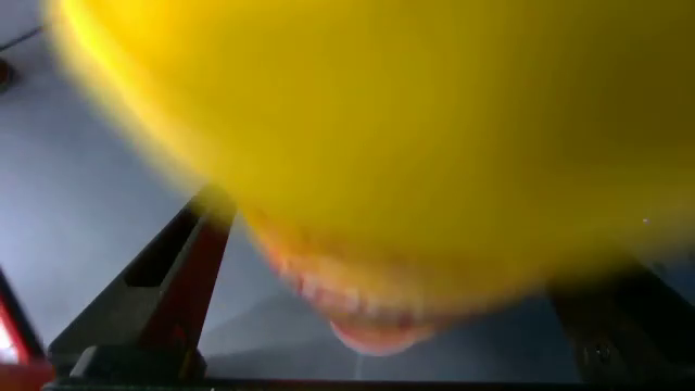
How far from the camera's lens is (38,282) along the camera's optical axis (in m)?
0.225

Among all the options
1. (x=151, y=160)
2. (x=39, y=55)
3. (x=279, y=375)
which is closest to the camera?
(x=279, y=375)

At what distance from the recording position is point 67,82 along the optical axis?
308mm

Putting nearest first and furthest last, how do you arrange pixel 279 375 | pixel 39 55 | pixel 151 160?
pixel 279 375
pixel 151 160
pixel 39 55

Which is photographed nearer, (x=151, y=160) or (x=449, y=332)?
(x=449, y=332)

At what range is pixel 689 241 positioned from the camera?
0.195 meters

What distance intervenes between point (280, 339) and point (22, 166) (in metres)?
0.238

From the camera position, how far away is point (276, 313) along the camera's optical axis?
8.46 inches

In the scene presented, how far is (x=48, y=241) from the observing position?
238 millimetres

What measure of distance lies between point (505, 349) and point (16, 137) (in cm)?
38.4

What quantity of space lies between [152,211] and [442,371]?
215mm

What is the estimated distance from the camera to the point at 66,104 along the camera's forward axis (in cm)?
29.6

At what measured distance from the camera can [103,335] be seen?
0.067 meters

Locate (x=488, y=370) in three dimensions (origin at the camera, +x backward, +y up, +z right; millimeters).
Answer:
(-199, -99, 81)

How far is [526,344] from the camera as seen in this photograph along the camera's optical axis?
8.05 inches

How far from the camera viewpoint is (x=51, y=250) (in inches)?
9.27

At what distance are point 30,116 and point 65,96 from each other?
0.030 meters

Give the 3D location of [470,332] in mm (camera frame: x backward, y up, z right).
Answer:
(-208, -81, 74)

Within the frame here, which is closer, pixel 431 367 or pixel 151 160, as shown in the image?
pixel 431 367

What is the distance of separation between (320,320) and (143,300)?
0.152 meters

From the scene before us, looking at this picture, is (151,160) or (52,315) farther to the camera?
(151,160)

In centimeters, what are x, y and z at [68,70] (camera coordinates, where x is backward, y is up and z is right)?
(-31.4, 11.2, -24.5)

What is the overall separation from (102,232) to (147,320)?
21.4cm
